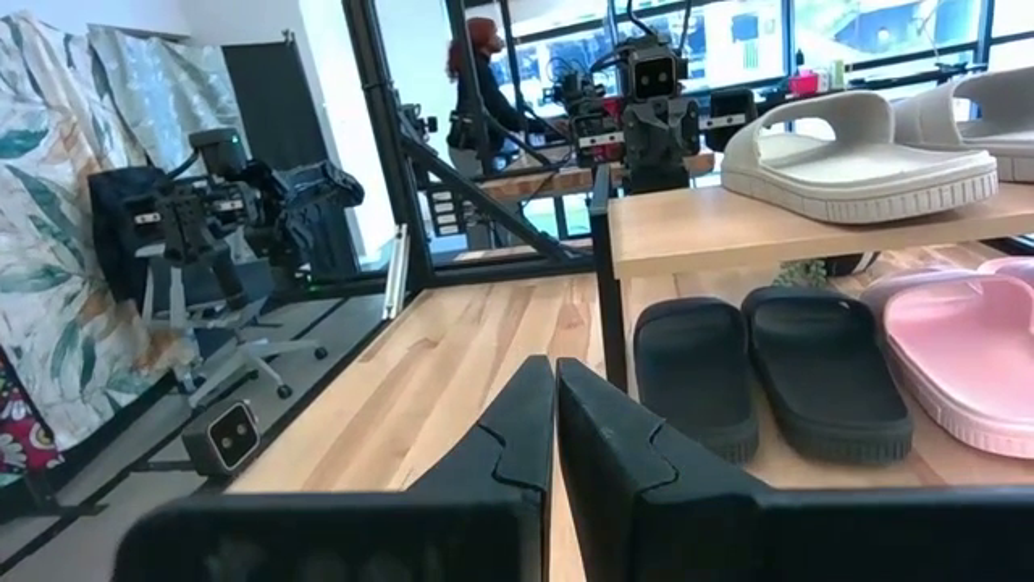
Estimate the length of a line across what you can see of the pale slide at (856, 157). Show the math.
Physical span ≈ 18.2 cm
Edges: (724, 157), (991, 157)
Span in the image = 991 - 724 = 267 px
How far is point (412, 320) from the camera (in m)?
0.706
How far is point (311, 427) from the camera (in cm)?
49.0
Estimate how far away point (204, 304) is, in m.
2.385
